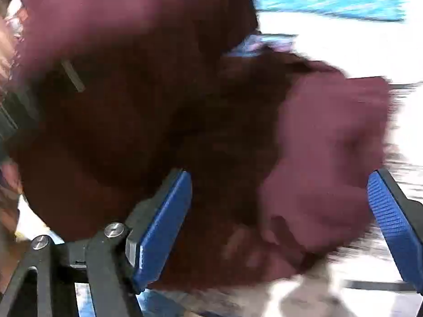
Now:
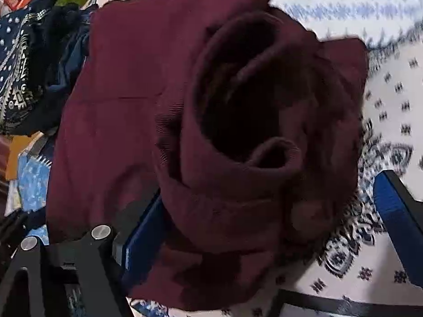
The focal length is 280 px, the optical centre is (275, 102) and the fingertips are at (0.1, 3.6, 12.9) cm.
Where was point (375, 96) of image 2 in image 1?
[400, 126]
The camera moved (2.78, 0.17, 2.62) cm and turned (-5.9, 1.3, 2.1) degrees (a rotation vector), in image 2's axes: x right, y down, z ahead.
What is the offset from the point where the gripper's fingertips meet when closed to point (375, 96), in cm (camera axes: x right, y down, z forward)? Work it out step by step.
Same point in image 1: (400, 126)
Lens distortion: too large to triangulate
Depth ≈ 20.1 cm
Right of the camera ≈ 7.5 cm
Down from the camera ≈ -0.5 cm
Offset = (right, down, depth) − fingertips = (7.5, -0.5, 20.1) − (0.1, 3.6, 12.9) = (7.4, -4.1, 7.2) cm
Between the fingers? no
